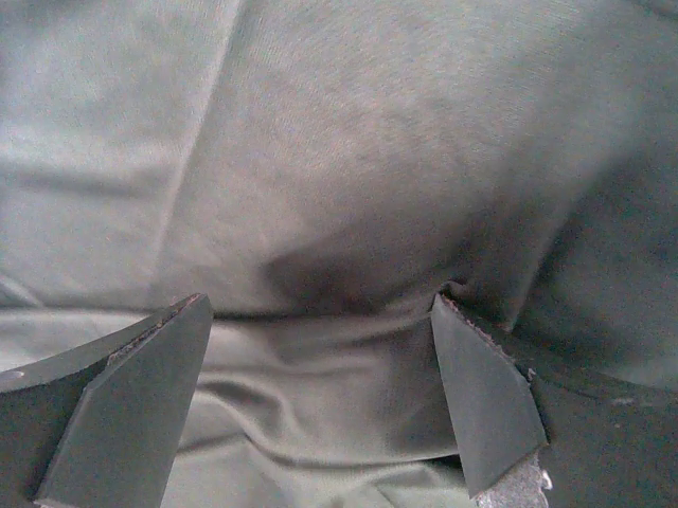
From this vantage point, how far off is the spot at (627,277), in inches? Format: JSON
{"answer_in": 4.8}

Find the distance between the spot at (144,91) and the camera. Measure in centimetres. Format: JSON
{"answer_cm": 15.2}

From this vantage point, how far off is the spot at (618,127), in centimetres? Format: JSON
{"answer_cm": 10.8}

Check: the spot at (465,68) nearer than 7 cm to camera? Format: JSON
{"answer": false}

